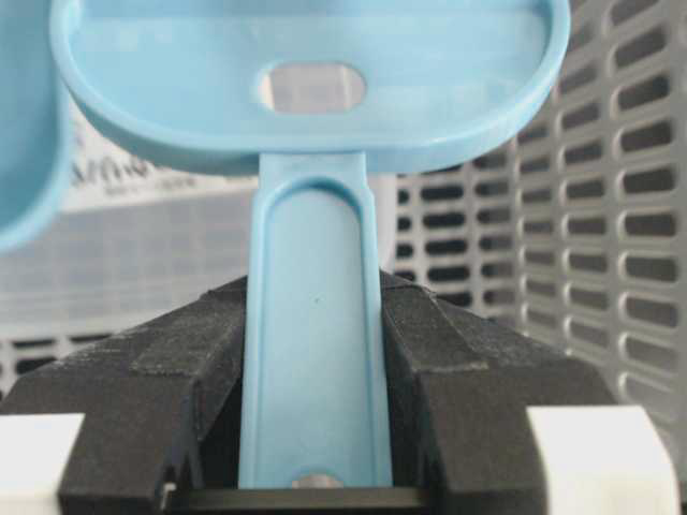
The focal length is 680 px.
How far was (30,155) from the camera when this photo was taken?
0.261 meters

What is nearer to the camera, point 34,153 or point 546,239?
point 34,153

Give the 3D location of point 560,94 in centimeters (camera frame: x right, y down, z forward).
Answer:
(10.3, -7.1, 30.5)

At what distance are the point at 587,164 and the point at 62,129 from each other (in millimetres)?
211

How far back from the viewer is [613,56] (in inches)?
10.76

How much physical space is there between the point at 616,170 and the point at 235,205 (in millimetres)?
153

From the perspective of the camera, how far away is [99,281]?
27.6 cm

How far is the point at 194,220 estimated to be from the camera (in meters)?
0.275

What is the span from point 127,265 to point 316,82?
0.107 metres

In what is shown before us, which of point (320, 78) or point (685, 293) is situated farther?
point (320, 78)

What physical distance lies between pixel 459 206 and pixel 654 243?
121 millimetres

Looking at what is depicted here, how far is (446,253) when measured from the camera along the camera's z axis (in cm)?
36.6

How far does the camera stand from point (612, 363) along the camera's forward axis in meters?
0.281

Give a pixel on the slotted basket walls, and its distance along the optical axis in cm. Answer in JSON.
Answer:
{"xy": [601, 215], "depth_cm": 28.3}

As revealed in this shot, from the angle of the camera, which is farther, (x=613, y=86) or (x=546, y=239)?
(x=546, y=239)

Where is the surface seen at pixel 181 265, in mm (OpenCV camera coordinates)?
(-61, 5, 278)

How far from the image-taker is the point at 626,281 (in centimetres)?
27.1

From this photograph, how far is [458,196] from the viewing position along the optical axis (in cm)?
36.5
